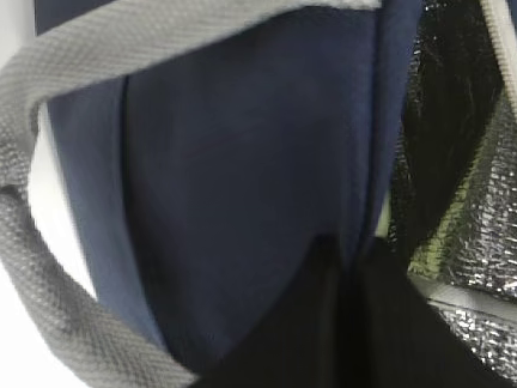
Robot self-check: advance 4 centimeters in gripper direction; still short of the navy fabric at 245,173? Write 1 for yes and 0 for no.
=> 0
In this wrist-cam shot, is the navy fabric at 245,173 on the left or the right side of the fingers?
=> left
